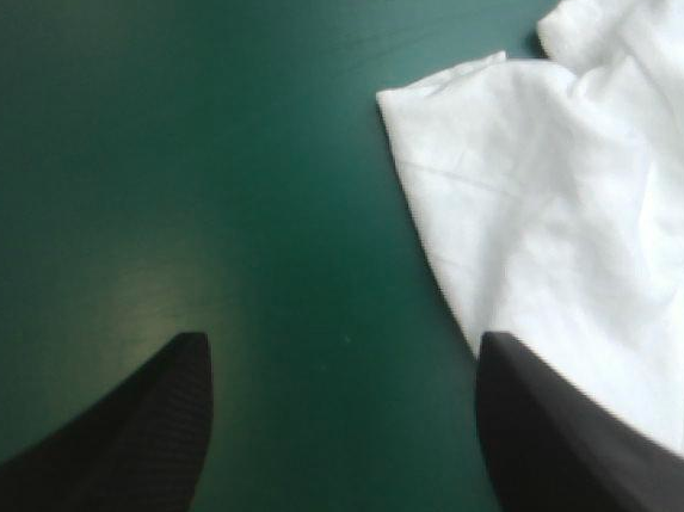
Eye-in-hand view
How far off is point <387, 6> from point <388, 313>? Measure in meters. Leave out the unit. 0.111
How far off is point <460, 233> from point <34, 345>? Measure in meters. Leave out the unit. 0.166
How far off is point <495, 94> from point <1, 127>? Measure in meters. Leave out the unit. 0.185
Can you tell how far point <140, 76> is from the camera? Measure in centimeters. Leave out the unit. 21.9
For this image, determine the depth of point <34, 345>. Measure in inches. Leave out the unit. 9.0
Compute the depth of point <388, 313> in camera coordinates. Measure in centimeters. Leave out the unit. 21.6
